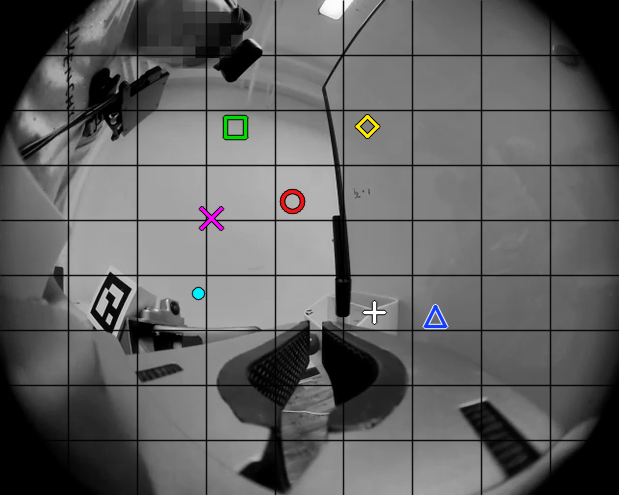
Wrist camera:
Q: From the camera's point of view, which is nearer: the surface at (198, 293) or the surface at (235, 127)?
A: The surface at (198, 293).
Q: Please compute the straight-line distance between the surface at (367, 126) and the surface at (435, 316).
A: 36.5cm.
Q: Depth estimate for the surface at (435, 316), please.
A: 13.7cm.
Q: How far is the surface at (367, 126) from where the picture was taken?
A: 25.0cm.
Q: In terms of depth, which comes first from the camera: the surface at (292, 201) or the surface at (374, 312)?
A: The surface at (374, 312).
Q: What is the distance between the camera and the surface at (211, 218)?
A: 94.6cm.
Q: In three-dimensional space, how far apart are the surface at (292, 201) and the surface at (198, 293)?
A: 106.4cm.
